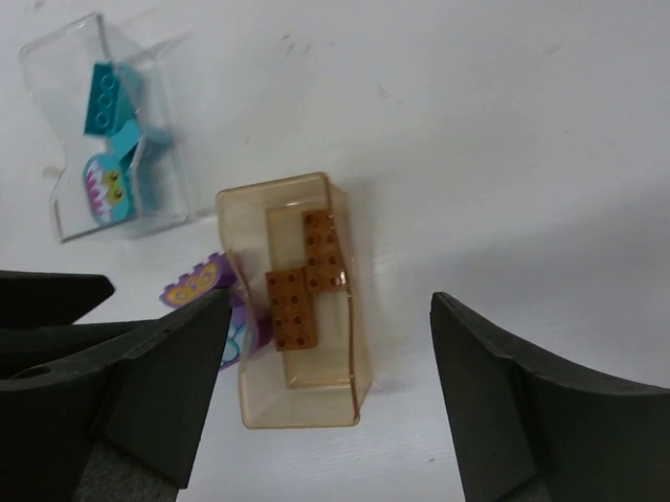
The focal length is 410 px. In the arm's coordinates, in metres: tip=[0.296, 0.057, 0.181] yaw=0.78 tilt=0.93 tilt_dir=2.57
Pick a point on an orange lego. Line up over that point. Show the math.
Orange lego: at (291, 311)
Where the gripper would land: (400, 279)
Error right in the picture ≈ -0.080 m
Error up in the picture ≈ -0.025 m
Picture right, in the arm's axes = (cos(yaw), sin(yaw)) = (cos(0.78), sin(0.78)) = (0.711, 0.703)
Picture up, in the arm's axes = (-sin(yaw), cos(yaw)) = (-0.703, 0.711)
Move = error right × picture right + error up × picture up = -0.080 × (0.711, 0.703) + (-0.025) × (-0.703, 0.711) = (-0.039, -0.074) m
Goal = tip + move = (0.296, 0.057) + (-0.039, -0.074) = (0.257, -0.017) m
Length of the move = √((-0.039)² + (-0.074)²) = 0.084 m
Already lined up (within 0.02 m)? 0.084 ≥ 0.02, so no
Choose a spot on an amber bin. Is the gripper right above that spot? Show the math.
Amber bin: at (312, 387)
Where the gripper would land: (400, 279)
Error right in the picture ≈ -0.069 m
Error up in the picture ≈ -0.087 m
Picture right, in the arm's axes = (cos(yaw), sin(yaw)) = (cos(0.78), sin(0.78)) = (0.711, 0.703)
Picture up, in the arm's axes = (-sin(yaw), cos(yaw)) = (-0.703, 0.711)
Move = error right × picture right + error up × picture up = -0.069 × (0.711, 0.703) + (-0.087) × (-0.703, 0.711) = (0.012, -0.110) m
Goal = tip + move = (0.296, 0.057) + (0.012, -0.110) = (0.308, -0.053) m
Length of the move = √(0.012² + (-0.110)²) = 0.111 m
Lined up (within 0.02 m)? 0.111 ≥ 0.02, so no
